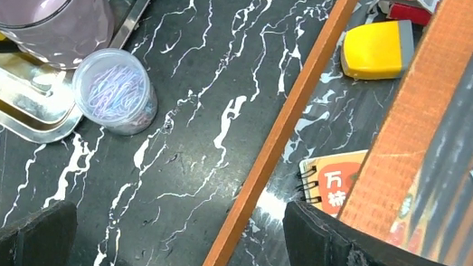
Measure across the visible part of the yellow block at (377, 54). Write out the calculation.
Physical size ≈ 4.6 cm
Opposite edges: (375, 22), (379, 79)
Apparent size = sqrt((379 - 375)^2 + (79 - 22)^2) = 57 px
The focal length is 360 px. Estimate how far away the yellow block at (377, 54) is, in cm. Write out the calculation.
Depth = focal length * physical size / apparent size = 360 * 4.6 / 57 = 29.1 cm
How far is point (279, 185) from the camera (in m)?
0.305
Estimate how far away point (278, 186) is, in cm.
30.5
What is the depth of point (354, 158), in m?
0.289
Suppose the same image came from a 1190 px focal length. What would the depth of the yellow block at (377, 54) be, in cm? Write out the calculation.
Depth = focal length * physical size / apparent size = 1190 * 4.6 / 57 = 96.0 cm
